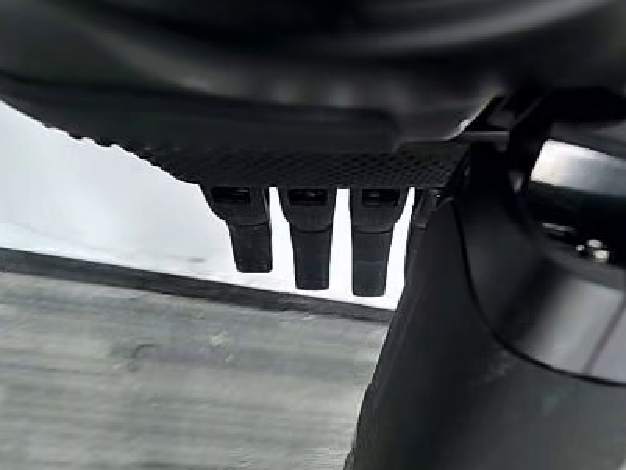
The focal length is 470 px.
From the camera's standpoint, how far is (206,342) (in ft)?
1.862

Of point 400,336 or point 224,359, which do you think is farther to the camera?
point 224,359

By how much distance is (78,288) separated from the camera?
22.03 inches

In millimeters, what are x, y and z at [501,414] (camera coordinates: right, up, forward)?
(25, -24, 60)

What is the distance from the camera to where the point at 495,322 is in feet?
0.187

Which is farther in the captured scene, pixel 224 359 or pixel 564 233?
pixel 224 359

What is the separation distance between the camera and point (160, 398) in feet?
1.795

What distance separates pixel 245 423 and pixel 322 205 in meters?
0.504

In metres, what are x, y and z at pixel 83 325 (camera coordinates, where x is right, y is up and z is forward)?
(-0.259, -0.104, 0.553)

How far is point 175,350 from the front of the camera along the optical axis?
56.1cm

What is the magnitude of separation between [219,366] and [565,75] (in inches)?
21.93

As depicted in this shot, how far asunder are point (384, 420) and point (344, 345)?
1.738ft

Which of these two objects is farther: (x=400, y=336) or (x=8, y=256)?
(x=8, y=256)

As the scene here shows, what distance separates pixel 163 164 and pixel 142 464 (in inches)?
21.40

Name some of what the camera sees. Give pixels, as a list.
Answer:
- grey carpet floor (19,406)

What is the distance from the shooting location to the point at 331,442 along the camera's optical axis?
56.5 centimetres

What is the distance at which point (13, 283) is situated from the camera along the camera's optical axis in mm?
551

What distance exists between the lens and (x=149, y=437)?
0.537 metres
